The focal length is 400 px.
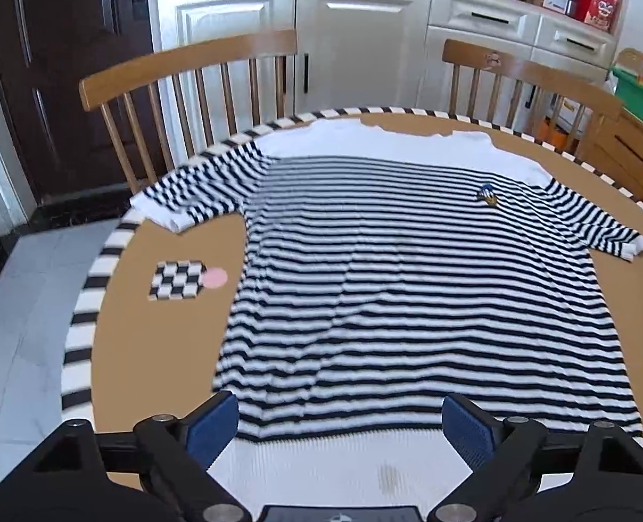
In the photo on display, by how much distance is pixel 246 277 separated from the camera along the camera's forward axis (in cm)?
36.6

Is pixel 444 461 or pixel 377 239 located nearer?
pixel 444 461

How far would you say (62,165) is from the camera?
5.694ft

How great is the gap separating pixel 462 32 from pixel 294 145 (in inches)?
38.52

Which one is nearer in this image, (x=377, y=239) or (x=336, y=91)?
(x=377, y=239)

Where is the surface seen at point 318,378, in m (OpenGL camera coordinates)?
(-0.003, -0.090, -0.298)

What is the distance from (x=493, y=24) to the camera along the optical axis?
1109 mm

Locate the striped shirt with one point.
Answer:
(417, 305)

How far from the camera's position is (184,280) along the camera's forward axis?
0.377 m

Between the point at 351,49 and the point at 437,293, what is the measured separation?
3.516 ft

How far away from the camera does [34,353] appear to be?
3.763 feet

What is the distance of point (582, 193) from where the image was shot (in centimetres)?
55.6

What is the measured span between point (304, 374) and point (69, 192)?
2114 millimetres

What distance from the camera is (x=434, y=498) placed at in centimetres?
23.7

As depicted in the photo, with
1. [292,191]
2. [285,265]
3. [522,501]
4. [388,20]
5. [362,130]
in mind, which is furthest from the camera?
[388,20]

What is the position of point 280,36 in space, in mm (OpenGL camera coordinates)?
(-91, 476, -743)

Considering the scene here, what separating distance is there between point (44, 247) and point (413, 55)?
1.760m

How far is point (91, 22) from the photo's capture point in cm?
131.6
